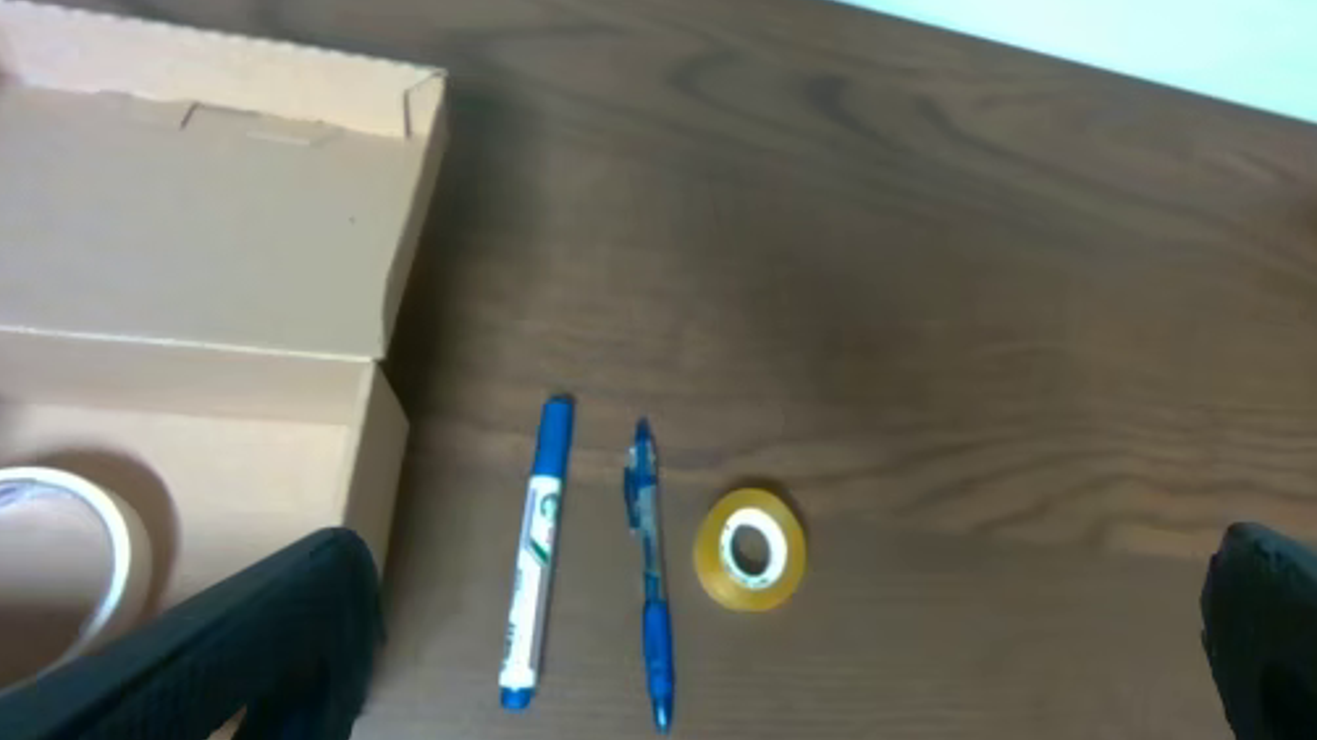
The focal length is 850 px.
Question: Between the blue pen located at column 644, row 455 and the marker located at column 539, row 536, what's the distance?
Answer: 6.5 cm.

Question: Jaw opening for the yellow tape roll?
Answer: 5.4 cm.

